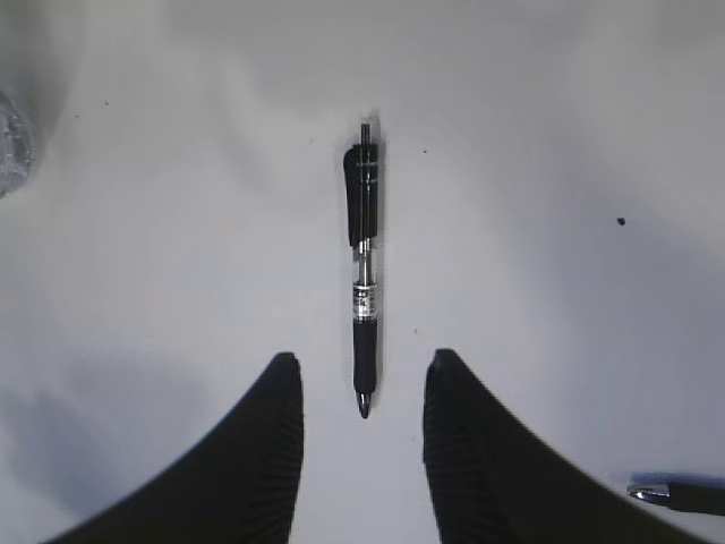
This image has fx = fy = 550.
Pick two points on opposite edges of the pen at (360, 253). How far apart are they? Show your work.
Physical size ≈ 14.0 cm
Endpoints: (360, 134), (360, 414)
Size in the image = 414 − 134 = 280 px
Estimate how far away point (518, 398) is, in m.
0.260
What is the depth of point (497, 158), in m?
0.234
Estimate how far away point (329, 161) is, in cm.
25.9
